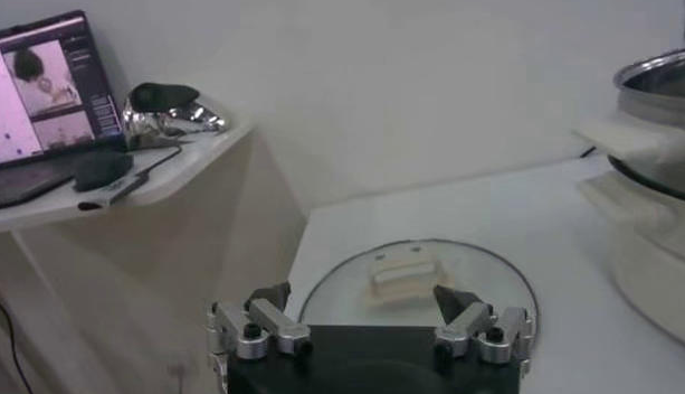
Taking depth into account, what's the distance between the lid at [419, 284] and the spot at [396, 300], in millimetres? 33 millimetres
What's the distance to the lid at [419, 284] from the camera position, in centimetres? 41.5 centimetres
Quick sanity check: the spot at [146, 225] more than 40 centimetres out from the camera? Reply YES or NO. YES
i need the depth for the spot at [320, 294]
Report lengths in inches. 19.9 inches
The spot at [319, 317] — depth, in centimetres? 46.7 centimetres
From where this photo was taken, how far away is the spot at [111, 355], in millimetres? 1061 millimetres
